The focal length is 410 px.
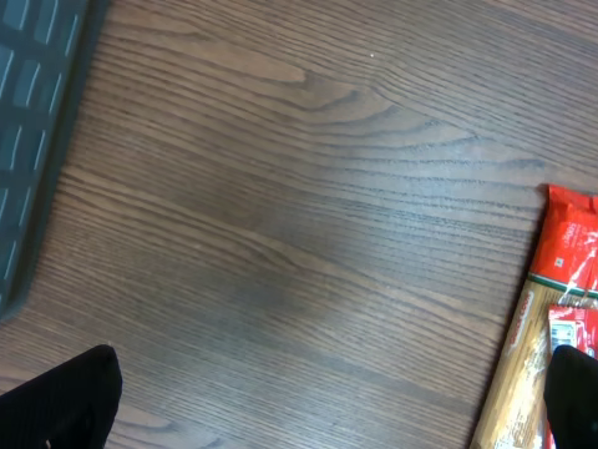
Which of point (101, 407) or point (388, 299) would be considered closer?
point (101, 407)

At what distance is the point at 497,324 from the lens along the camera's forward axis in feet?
0.974

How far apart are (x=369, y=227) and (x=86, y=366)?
0.767 ft

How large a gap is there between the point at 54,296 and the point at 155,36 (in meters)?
0.208

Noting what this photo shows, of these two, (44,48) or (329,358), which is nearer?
(44,48)

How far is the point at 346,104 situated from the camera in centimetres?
29.2

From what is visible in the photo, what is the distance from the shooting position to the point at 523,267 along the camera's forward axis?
292 millimetres

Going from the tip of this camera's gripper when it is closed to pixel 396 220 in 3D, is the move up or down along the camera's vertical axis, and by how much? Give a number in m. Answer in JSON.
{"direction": "up", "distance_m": 0.037}

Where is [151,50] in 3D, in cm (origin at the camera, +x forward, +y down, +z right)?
(29.9, -12.6, -10.6)

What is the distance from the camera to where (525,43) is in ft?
0.916

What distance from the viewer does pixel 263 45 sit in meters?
0.293

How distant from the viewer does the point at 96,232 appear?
1.025ft

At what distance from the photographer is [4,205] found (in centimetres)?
24.5

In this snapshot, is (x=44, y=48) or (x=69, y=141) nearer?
(x=44, y=48)

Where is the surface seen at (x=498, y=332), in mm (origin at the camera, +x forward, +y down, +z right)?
(297, 82, 153)

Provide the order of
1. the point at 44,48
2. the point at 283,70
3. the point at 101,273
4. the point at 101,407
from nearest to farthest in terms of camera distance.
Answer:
the point at 101,407 < the point at 44,48 < the point at 283,70 < the point at 101,273

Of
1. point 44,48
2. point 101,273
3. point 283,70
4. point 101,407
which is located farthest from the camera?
point 101,273

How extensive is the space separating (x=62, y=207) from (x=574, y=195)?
0.378m

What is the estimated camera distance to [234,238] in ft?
1.002

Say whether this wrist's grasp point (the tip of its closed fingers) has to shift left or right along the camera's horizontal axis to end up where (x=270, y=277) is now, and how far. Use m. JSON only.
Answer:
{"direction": "left", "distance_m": 0.026}

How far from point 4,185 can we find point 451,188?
28.4 centimetres

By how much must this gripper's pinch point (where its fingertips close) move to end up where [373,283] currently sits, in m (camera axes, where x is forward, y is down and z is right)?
(0.206, 0.011, 0.050)

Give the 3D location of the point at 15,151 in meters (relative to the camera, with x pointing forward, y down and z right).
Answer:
(0.240, -0.042, -0.161)

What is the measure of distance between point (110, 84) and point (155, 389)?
0.232 meters

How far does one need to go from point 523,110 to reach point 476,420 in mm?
239

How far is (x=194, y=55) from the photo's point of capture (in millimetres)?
297

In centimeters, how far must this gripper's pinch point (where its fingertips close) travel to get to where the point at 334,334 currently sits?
21.8
